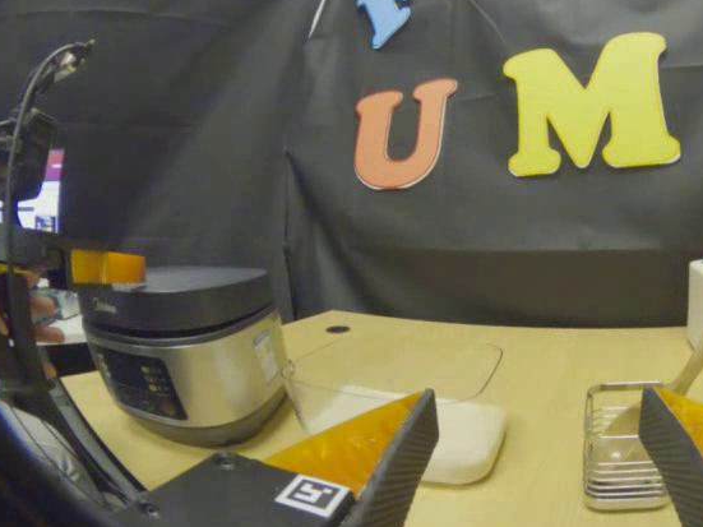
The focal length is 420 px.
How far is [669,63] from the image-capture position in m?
0.532

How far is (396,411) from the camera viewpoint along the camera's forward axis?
0.429 feet

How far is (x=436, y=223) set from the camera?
0.957 meters

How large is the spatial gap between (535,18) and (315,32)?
2.815 feet

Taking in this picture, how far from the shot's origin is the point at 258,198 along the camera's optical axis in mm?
1315

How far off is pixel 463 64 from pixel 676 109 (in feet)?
1.760

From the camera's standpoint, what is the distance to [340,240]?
120.6 centimetres

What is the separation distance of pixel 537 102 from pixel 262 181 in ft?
2.900

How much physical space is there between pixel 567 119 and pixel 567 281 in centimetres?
37.5

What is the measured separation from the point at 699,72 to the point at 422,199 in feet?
2.272

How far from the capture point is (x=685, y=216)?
552 mm

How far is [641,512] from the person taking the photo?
8.50 inches

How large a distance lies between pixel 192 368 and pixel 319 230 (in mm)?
911

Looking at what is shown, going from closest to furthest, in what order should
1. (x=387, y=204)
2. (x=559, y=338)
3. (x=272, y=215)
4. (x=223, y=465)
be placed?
1. (x=223, y=465)
2. (x=559, y=338)
3. (x=387, y=204)
4. (x=272, y=215)

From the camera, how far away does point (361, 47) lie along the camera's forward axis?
1181 mm

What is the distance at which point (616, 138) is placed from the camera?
2.077 feet

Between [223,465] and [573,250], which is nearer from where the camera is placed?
[223,465]

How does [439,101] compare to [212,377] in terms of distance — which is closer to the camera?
[212,377]

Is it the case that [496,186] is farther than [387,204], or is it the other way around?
[387,204]

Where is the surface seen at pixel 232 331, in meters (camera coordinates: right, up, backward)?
(-0.130, -0.076, -0.422)

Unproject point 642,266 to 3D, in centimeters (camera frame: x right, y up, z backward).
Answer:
(51.9, -0.9, -62.8)

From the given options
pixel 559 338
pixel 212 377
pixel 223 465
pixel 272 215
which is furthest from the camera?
pixel 272 215

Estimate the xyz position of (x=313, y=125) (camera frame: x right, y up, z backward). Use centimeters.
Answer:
(-14.9, 47.8, -127.9)
